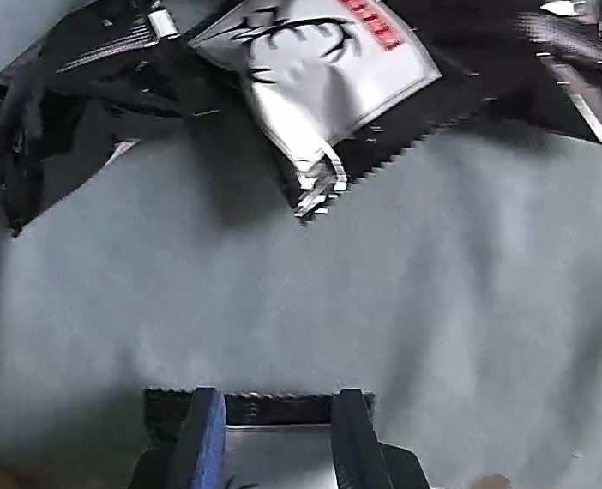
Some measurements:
What's the distance from my viewpoint to the spot at 496,427? A rough figure will do.
124 mm
Between the spot at 488,485 and the spot at 550,151, how far is it? A rough figure will do.
89 mm
Guess how far the spot at 75,248 is from the lens. A rough figure will do.
147 mm
Say the depth of the spot at 77,51. A rough figure will do.
131 mm
nearer the camera? the spot at 369,461 or the spot at 550,151
The spot at 369,461
How far is the spot at 488,485 from where the picture was taken? A rough figure will do.
123 mm
What's the straight distance from the spot at 167,297 over to the spot at 496,427? A rough figure will do.
94 mm
How far back from the lens is the spot at 167,297? A rough figure will do.
141 mm
